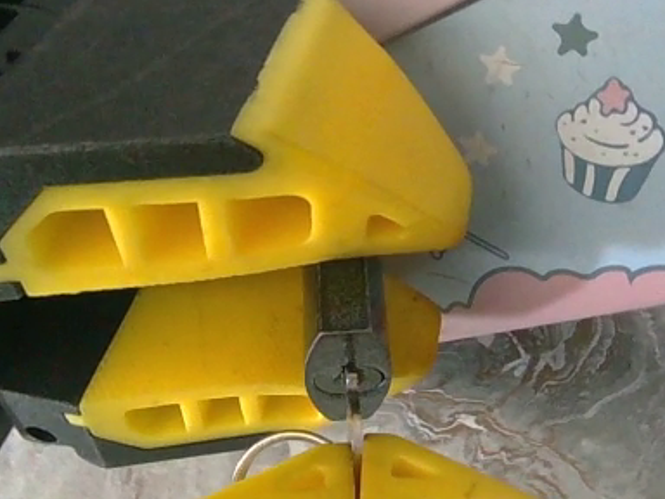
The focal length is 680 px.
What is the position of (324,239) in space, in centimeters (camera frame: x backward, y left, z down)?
(-8.9, 0.1, -0.1)

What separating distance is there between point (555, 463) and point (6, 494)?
324mm

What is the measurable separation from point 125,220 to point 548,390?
15.0 centimetres

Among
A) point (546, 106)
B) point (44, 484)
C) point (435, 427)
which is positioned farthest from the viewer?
point (44, 484)

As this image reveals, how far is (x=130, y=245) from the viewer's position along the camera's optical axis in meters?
0.084

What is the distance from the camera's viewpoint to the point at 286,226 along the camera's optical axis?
0.090m

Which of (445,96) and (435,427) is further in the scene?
(435,427)

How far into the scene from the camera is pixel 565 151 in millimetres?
110

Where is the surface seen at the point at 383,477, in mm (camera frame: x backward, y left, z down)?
(-80, -6, 27)

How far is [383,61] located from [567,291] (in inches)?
2.05

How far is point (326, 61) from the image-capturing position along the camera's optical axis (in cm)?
9.1

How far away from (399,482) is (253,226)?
36 mm

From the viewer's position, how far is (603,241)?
0.112m

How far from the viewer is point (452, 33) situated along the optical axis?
0.109 m

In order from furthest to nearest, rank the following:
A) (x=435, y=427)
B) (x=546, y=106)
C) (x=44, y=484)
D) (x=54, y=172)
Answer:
(x=44, y=484)
(x=435, y=427)
(x=546, y=106)
(x=54, y=172)

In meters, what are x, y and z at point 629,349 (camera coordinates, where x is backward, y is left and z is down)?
(-0.187, -0.083, 0.028)

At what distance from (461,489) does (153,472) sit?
0.256 metres

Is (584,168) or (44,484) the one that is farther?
(44,484)

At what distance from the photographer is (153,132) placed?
7.7cm

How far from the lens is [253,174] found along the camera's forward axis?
80mm

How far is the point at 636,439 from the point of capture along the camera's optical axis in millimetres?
171

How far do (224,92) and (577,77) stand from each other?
57 millimetres

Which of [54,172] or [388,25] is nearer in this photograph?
[54,172]
